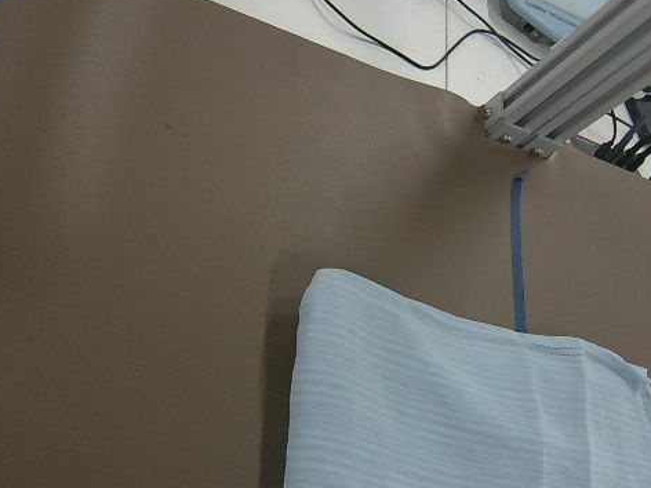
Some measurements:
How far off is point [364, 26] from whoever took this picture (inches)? 26.7 in
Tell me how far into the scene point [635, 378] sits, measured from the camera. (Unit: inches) 19.4 in
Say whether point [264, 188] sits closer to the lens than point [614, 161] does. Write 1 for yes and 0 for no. 1
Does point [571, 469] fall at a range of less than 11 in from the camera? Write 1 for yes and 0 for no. 0
